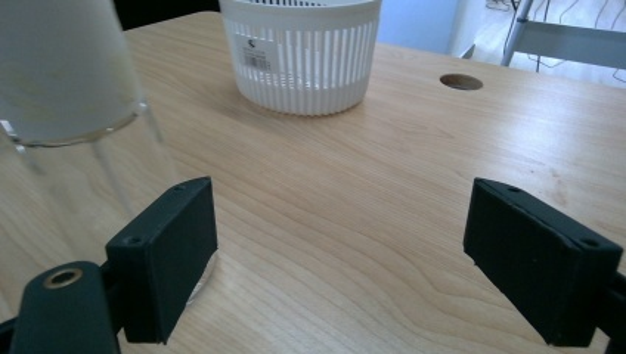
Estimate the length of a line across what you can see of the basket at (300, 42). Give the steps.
Actual size ≈ 13.4 cm
Opposite edges: (232, 57), (371, 57)
Size in the image = 371 − 232 = 139 px
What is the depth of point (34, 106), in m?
0.095
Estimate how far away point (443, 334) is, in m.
0.156
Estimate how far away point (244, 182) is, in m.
0.245
